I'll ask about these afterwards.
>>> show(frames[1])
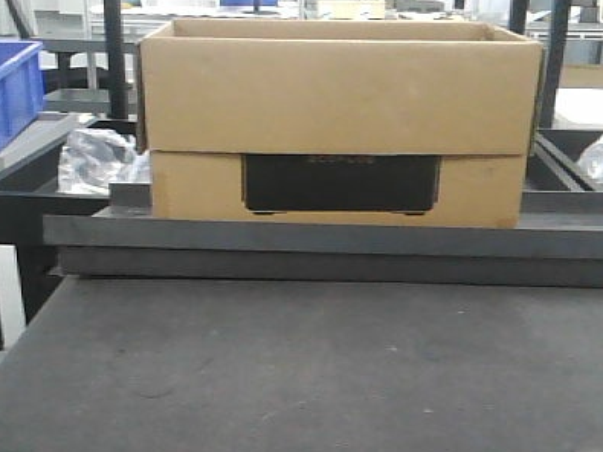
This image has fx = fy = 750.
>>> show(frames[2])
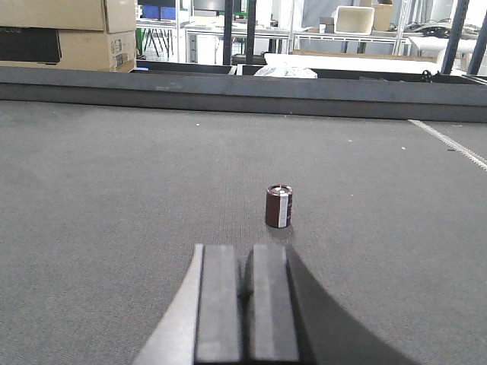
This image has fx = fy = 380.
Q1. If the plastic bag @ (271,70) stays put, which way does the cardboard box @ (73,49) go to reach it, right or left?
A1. Right.

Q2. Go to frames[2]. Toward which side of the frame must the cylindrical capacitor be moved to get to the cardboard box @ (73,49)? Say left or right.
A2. Left.

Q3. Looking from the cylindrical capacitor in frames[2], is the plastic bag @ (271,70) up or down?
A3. Up.

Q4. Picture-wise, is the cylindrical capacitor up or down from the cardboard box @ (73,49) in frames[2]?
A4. Down.

